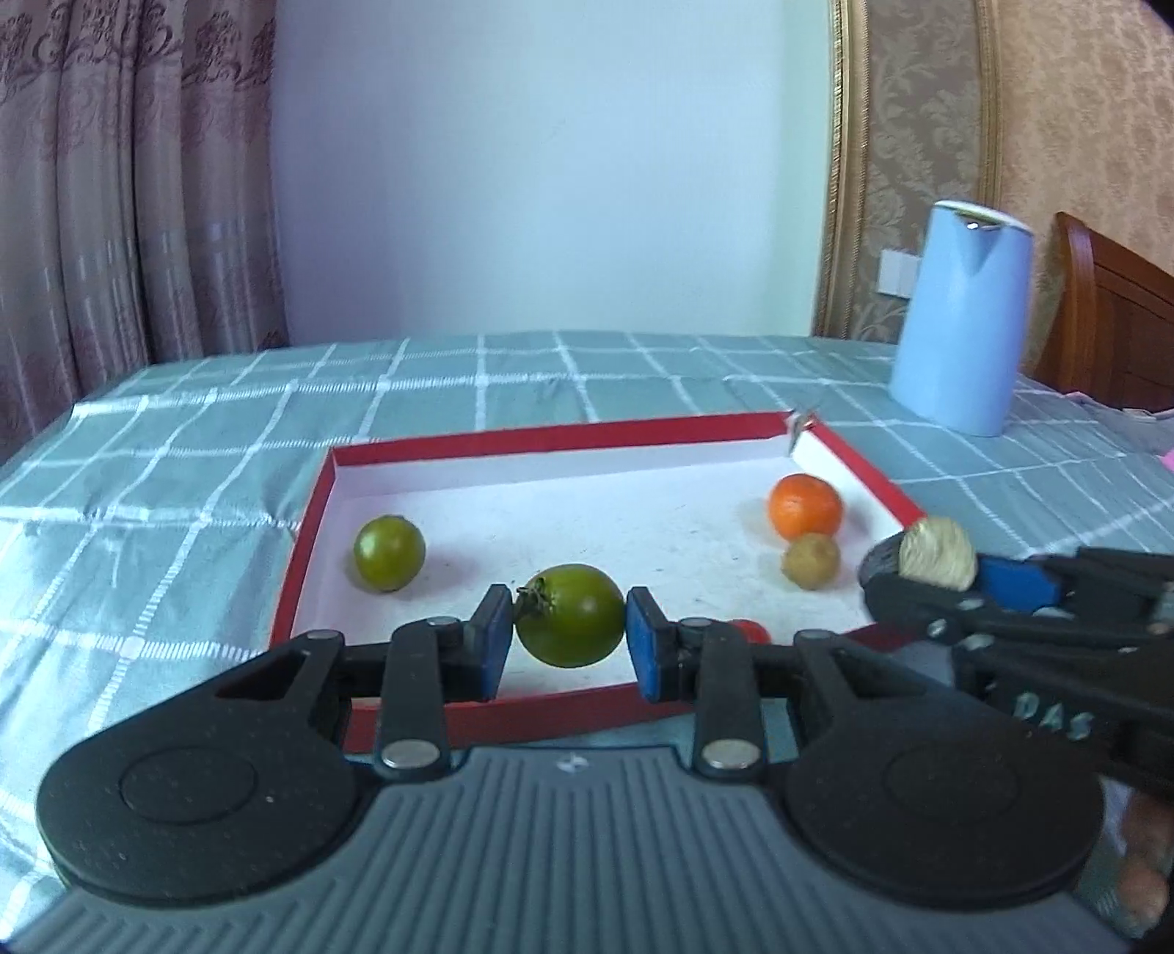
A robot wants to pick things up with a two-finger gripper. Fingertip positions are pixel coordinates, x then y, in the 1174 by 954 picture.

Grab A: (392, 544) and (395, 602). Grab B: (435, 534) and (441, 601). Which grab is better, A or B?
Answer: A

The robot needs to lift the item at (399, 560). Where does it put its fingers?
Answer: [[348, 545], [453, 589]]

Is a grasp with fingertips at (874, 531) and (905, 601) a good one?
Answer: No

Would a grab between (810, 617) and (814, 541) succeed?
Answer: Yes

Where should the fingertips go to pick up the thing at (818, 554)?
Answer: [[765, 556], [849, 579]]

